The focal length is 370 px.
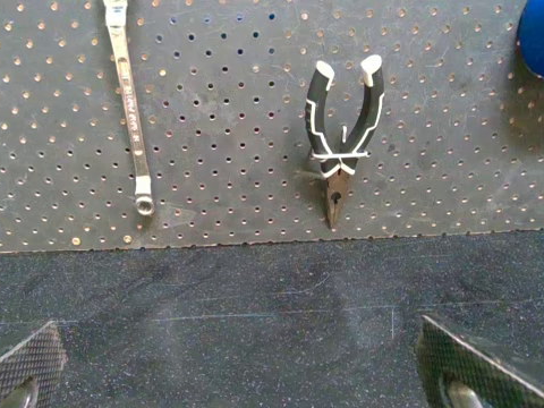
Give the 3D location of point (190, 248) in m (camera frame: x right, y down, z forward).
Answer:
(-0.083, 0.046, 0.367)

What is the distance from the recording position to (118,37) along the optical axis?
27.0 cm

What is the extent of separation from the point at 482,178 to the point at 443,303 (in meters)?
0.136

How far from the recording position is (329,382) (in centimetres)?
25.2

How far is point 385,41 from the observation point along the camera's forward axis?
30.9 centimetres

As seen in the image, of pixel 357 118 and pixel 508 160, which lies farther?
pixel 508 160

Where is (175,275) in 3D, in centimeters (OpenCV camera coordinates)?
(-9.0, 6.6, 33.1)

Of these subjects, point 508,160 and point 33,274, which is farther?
point 508,160

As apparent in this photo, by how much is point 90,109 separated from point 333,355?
27.7 cm

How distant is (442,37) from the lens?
0.314m

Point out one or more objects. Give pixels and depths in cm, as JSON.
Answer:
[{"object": "wrench", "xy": [129, 102], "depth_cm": 29.5}]

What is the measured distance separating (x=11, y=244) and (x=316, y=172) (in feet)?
1.021

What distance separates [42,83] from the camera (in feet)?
0.931

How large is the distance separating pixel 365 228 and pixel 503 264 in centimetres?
12.5

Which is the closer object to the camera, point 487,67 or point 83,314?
point 83,314

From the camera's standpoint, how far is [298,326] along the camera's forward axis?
0.950 ft

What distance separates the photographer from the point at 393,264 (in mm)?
359

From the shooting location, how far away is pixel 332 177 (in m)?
0.327
